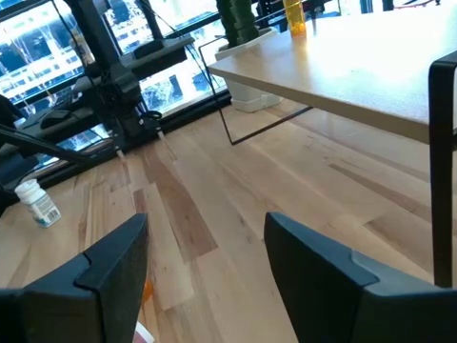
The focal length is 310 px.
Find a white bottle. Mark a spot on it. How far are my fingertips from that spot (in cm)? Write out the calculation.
Where the fingertips would meet: pixel (213, 225), depth ~ 10.9 cm
White bottle: pixel (33, 196), depth ~ 53.4 cm
Ahead = object depth - fingertip depth = 53.4 - 10.9 = 42.5 cm
Right of the fingertips ~ -27.1 cm
Down from the fingertips ~ 2.3 cm
Total distance = sqrt(ahead**2 + right**2 + down**2) = sqrt(42.5**2 + (-27.1)**2 + 2.3**2) = 50.5 cm
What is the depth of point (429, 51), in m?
0.23
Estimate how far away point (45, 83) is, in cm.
298.7
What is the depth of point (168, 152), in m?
0.64
